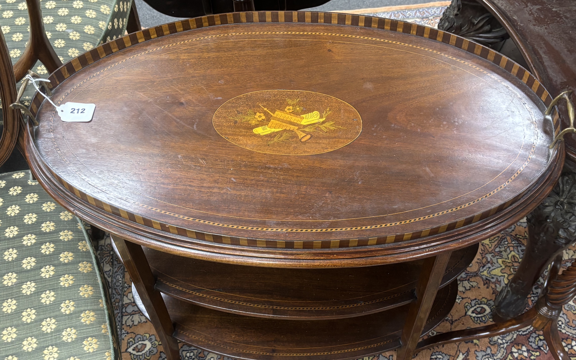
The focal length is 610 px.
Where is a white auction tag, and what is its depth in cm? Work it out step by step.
Location: (76, 112)
Endpoints: (57, 112), (93, 112)
Span in the image = 93 - 57 = 36 px
True span ~ 4.9 cm
Depth = focal length * true span / span in the image = 610 * 4.9 / 36 = 83.0 cm
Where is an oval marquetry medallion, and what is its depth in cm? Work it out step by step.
Location: (287, 122)
Endpoints: (212, 120), (361, 124)
Span in the image = sqrt((361 - 212)**2 + (124 - 120)**2) = 149 px
True span ~ 20.4 cm
Depth = focal length * true span / span in the image = 610 * 20.4 / 149 = 83.5 cm
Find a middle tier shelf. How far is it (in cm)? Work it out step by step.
Location: (294, 286)
Endpoints: (155, 286), (450, 281)
Span in the image = sqrt((450 - 155)**2 + (286 - 281)**2) = 295 px
True span ~ 41.7 cm
Depth = focal length * true span / span in the image = 610 * 41.7 / 295 = 86.2 cm
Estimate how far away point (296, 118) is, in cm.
85.2
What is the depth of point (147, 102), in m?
0.864
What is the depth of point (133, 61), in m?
0.940
